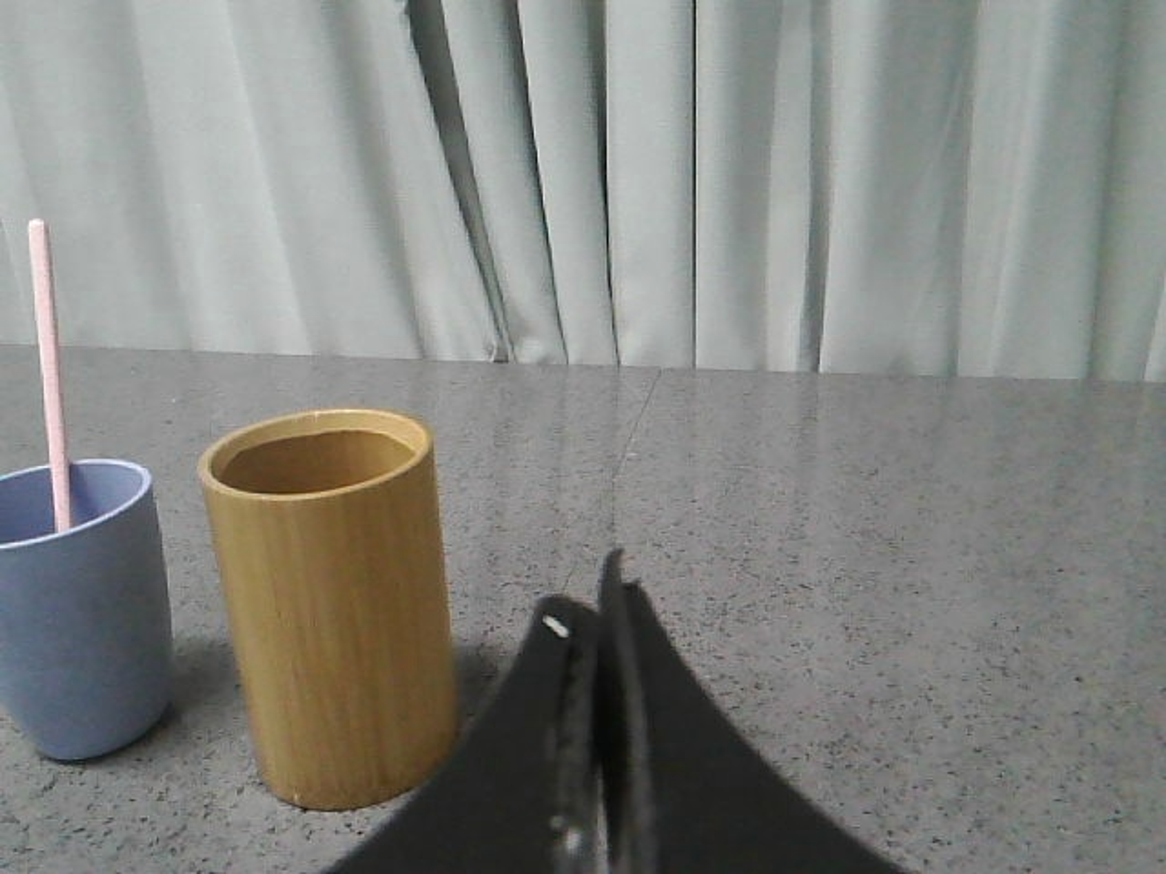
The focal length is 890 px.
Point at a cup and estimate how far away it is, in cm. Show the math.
Pixel: (77, 610)
Edge pixels: (86, 459), (86, 758)
Size in pixels = 758 - 459 = 299 px
Physical size ≈ 12.2 cm
Distance = focal length × physical size / size in pixels = 890 × 12.2 / 299 = 36.3 cm
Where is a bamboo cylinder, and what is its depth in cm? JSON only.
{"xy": [337, 603], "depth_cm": 30.5}
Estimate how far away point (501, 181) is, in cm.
78.5
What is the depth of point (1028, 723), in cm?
36.6
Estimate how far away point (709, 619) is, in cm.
44.3
